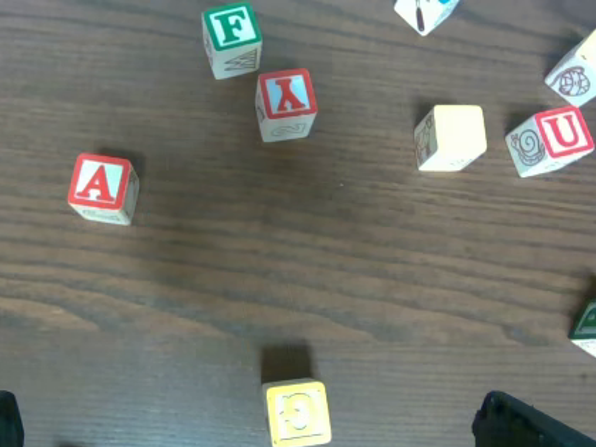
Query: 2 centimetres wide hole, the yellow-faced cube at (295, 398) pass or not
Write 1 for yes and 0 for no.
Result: 0
